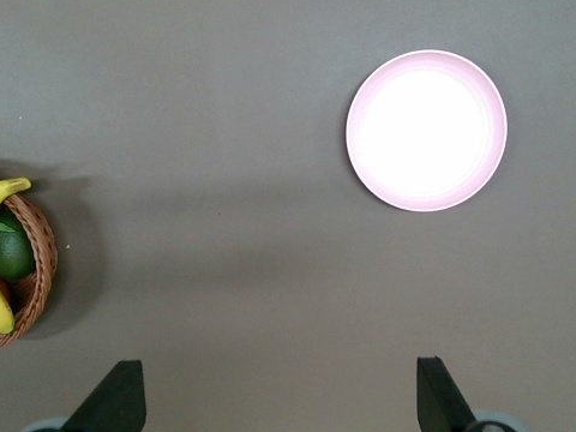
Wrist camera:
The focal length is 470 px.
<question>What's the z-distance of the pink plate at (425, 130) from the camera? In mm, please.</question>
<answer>Estimated at 571 millimetres.</answer>
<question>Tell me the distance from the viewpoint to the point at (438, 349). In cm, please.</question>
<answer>The point at (438, 349) sits about 63.8 centimetres away.</answer>
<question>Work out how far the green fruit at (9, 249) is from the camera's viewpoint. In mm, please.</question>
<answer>Maybe 570 millimetres.</answer>
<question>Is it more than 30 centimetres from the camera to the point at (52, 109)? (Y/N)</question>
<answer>Y.</answer>
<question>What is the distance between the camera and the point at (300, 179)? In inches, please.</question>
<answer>23.8 inches or so.</answer>
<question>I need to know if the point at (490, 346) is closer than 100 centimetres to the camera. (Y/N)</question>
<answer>Y.</answer>
